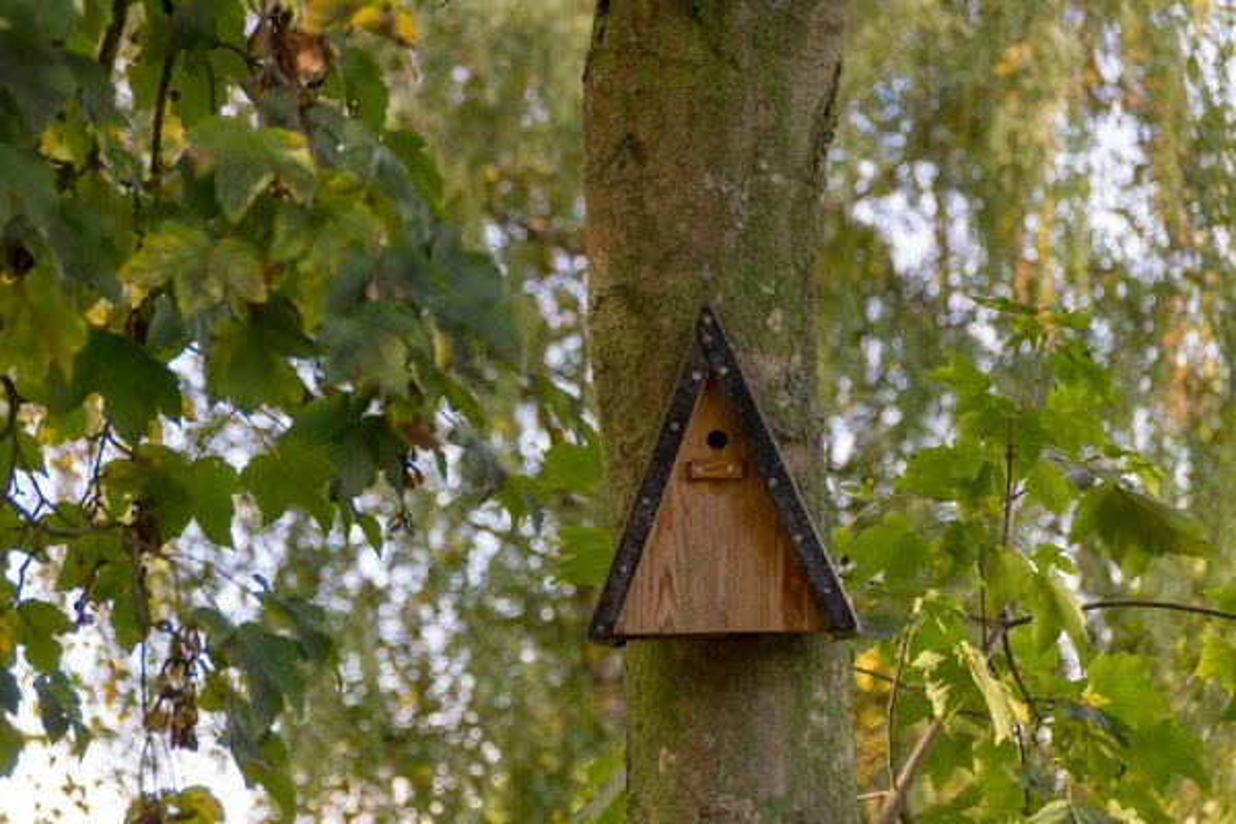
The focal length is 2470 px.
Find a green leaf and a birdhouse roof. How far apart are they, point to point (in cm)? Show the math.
Green leaf: at (120, 386), depth: about 208.4 cm
Birdhouse roof: at (767, 468), depth: about 226.4 cm
Gap in the image plane: about 56.2 cm
Depth gap = 226.4 - 208.4 = 18.0 cm
Total distance = sqrt(gap in the image plane^2 + depth gap^2) = sqrt(56.2^2 + 18.0^2) = 59.0 cm
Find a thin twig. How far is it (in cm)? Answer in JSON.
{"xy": [893, 707], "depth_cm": 276.9}
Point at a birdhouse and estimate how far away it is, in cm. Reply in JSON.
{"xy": [717, 522], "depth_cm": 227.7}
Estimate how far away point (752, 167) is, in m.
2.356
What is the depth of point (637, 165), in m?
2.376
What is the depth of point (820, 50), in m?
2.431
